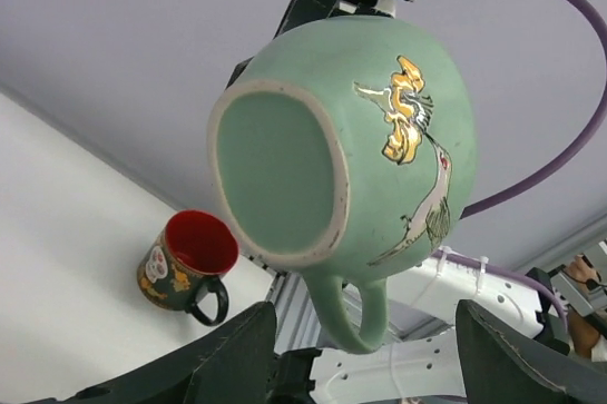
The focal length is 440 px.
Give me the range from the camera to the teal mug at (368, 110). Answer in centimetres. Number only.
11.5

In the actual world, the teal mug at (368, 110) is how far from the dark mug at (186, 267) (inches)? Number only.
19.5

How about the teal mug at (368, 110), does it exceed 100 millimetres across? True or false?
false

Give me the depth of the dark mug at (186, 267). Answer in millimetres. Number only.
552

